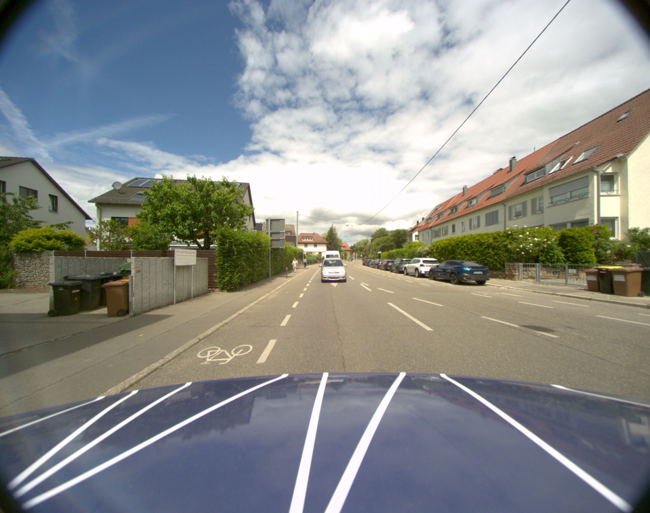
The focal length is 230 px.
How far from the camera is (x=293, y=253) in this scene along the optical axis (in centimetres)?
2920

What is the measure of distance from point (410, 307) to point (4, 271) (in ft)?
59.2

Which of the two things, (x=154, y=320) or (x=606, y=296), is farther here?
(x=606, y=296)

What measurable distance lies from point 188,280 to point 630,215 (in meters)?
25.4

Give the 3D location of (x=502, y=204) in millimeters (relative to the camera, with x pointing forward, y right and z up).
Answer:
(25436, 19654, 6063)

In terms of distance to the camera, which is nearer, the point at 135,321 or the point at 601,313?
the point at 135,321

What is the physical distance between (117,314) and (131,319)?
1.15ft

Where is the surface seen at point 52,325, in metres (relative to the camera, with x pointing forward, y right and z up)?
(5.86, -7.02, -1.69)

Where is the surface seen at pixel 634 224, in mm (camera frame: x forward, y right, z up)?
(14399, 19450, 2159)

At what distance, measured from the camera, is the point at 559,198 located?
17.6 meters

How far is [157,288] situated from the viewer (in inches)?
283

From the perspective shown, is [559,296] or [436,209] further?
[436,209]

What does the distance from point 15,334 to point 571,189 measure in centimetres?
2809

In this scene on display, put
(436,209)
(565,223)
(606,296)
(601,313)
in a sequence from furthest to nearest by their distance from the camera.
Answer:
1. (436,209)
2. (565,223)
3. (606,296)
4. (601,313)

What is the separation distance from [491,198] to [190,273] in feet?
110

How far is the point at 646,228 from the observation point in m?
14.3

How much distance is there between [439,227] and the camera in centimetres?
4153

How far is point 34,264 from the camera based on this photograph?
426 inches

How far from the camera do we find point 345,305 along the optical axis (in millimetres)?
8147

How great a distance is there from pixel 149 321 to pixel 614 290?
1586 centimetres

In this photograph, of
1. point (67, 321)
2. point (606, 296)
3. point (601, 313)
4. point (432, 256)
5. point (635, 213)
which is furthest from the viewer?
point (432, 256)

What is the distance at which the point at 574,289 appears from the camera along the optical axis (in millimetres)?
10838

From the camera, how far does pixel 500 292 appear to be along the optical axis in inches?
447
